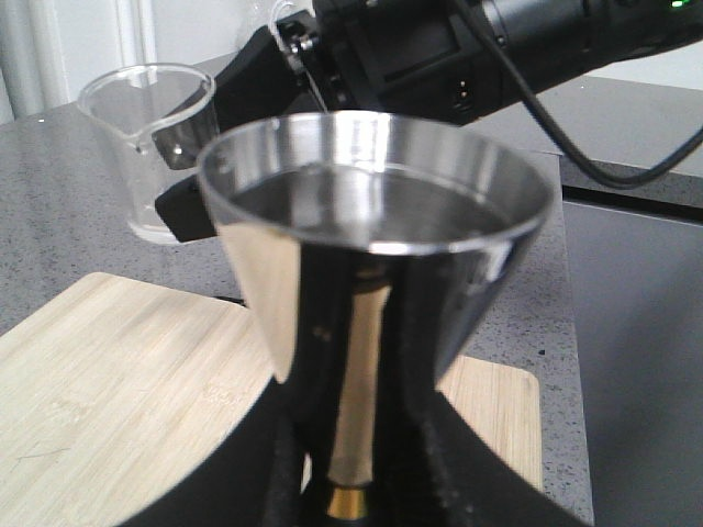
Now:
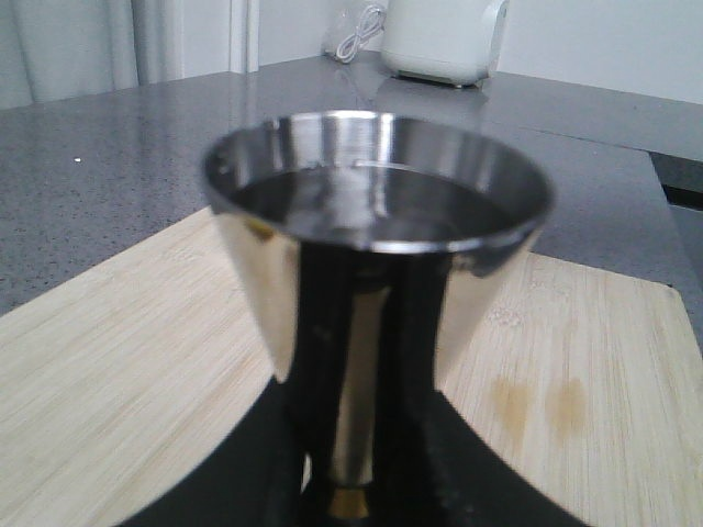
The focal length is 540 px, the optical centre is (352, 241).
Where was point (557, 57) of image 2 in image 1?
hidden
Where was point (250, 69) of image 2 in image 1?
[151, 78]
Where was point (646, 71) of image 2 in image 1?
hidden
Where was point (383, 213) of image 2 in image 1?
moved
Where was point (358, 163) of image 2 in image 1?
moved
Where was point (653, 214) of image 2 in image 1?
[545, 246]
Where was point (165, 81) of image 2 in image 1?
[47, 110]
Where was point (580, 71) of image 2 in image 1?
hidden
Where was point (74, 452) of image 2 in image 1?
out of view
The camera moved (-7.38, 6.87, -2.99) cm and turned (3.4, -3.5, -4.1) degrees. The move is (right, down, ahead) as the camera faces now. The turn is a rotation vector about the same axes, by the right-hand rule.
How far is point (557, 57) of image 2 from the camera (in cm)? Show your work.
Match in image 1: hidden, so can't triangulate
Estimated depth ≈ 120.6 cm
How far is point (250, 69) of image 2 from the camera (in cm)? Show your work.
Match in image 1: (151, 78)
Lens distortion: small
With the camera's turn undone = (151, 78) rotated by (-3.4, 3.5, 4.1) degrees = (201, 103)
Shift in x = 201 - 250 = -49 px
Pixels from centre = 201 - 352 = -151 px
Depth = (focal length × move right - pixels from centre × move ahead) / shift = (540 × (-7.38) - (-151) × (-2.99)) / (-49) = (-3985.2 - 451.49) / (-49) = -4436.69 / (-49) = 90.5 cm
